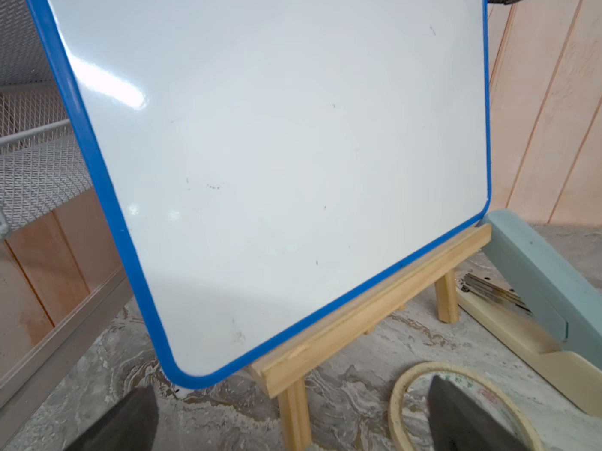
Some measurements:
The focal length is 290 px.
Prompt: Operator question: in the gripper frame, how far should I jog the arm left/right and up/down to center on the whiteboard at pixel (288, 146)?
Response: 0.2 cm to the left / 5.7 cm up

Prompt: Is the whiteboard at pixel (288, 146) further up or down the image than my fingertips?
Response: Up

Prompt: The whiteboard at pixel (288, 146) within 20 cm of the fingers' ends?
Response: Yes

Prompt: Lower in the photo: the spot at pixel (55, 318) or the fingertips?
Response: The fingertips

